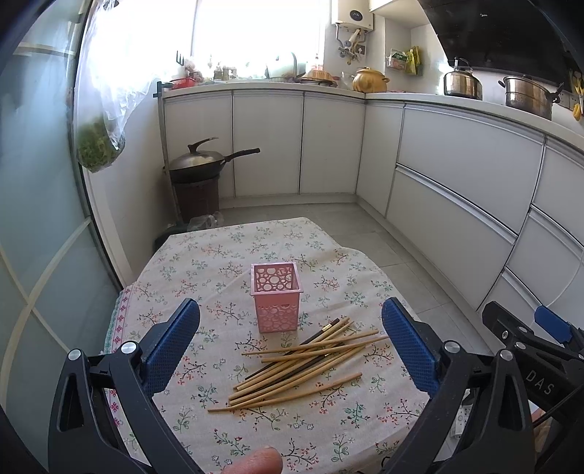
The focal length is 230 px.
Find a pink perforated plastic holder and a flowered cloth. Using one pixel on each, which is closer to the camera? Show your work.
Pink perforated plastic holder: pixel (266, 293), depth ≈ 31.7 cm
Flowered cloth: pixel (345, 428), depth ≈ 22.1 cm
Comparison: 22.1 < 31.7
Closer to the camera: flowered cloth
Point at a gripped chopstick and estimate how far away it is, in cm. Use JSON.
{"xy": [347, 346], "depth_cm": 33.6}
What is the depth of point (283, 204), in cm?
145.2
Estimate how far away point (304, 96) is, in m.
1.101
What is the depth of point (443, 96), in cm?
58.9
